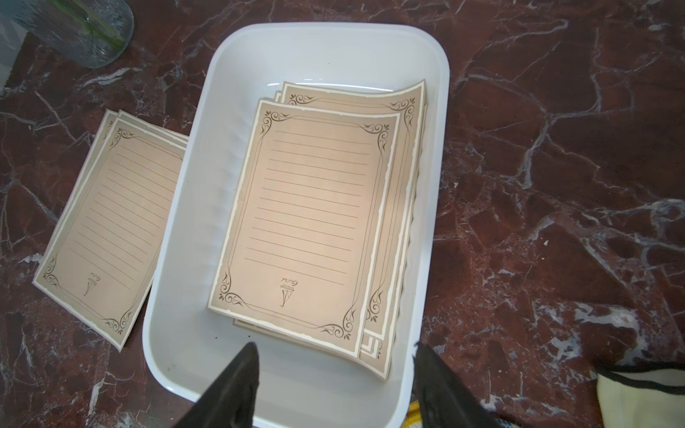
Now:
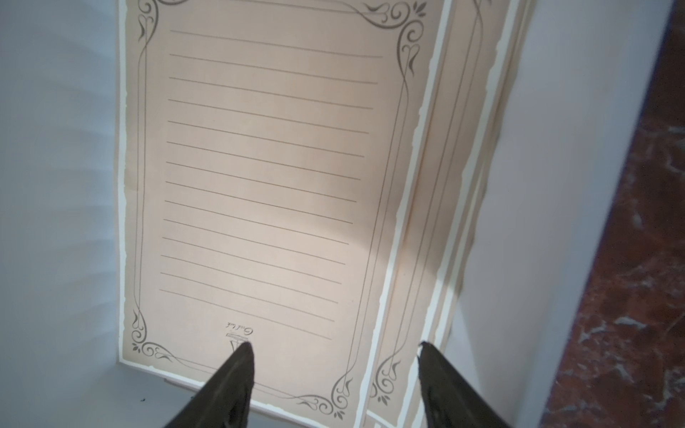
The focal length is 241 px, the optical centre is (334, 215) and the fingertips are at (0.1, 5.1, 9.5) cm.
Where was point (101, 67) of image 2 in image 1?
[240, 144]
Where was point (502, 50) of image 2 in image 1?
[416, 141]
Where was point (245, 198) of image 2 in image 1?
[302, 205]
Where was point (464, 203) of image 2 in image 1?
[407, 202]
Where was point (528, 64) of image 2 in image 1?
[422, 145]
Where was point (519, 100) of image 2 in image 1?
[420, 157]
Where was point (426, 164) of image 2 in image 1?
[391, 187]
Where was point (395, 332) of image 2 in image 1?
[379, 274]
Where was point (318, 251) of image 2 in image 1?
[338, 233]
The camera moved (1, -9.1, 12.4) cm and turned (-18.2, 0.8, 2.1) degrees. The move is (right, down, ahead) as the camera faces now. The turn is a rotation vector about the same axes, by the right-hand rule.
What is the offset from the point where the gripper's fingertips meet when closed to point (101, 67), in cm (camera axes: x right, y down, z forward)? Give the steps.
In image 1: (240, 144)
Lens distortion: small
With the camera's turn undone = (240, 144) rotated by (18.2, -0.8, -2.1) degrees = (216, 52)
Parallax in x = 216 - 101 = 115 px
Pixels from centre = 216 - 334 = -118 px
Depth = (focal length * move right - pixels from centre * move ahead) / parallax = (241 * 1 - (-118) * 12.4) / 115 = (241 - (-1463.2)) / 115 = 1704.2 / 115 = 14.8 cm
Right of the camera: about -14.4 cm
Down from the camera: about -8.5 cm
Offset = (right, down, depth) - fingertips = (-14.4, -8.5, 14.8) - (0.1, 5.1, 9.5) = (-14.5, -13.6, 5.3) cm
Between the fingers? no
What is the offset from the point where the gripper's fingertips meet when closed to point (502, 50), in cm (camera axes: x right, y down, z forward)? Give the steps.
In image 1: (416, 141)
Lens distortion: small
With the camera's turn undone = (416, 141) rotated by (18.2, -0.8, -2.1) degrees = (421, 42)
Parallax in x = 421 - 502 = -81 px
Pixels from centre = 421 - 334 = 87 px
Depth = (focal length * move right - pixels from centre * move ahead) / parallax = (241 * 1 - 87 * 12.4) / (-81) = (241 - 1078.8) / (-81) = -837.8 / (-81) = 10.3 cm
Right of the camera: about 7.2 cm
Down from the camera: about -6.6 cm
Offset = (right, down, depth) - fingertips = (7.2, -6.6, 10.3) - (0.1, 5.1, 9.5) = (7.1, -11.7, 0.8) cm
Between the fingers? no
